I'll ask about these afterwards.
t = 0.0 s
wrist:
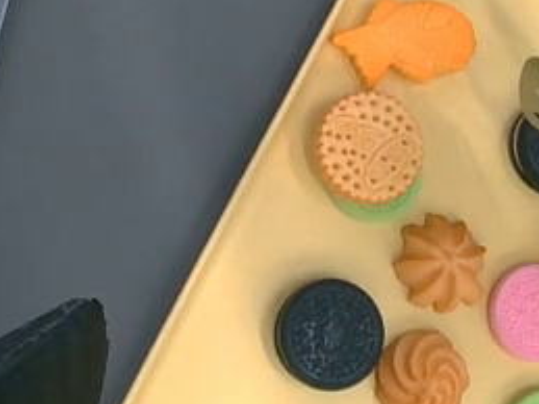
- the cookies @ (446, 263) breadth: 3.8 cm
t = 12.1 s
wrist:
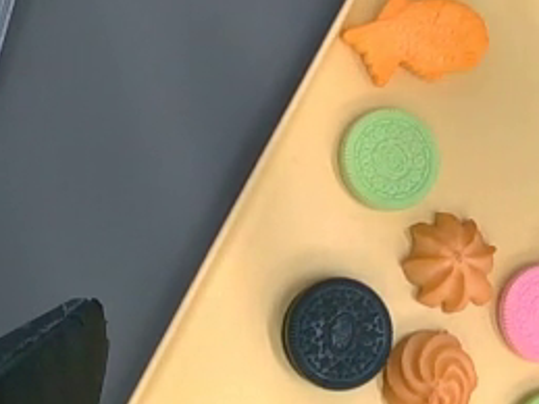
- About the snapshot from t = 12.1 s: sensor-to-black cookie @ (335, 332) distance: 32.9 cm
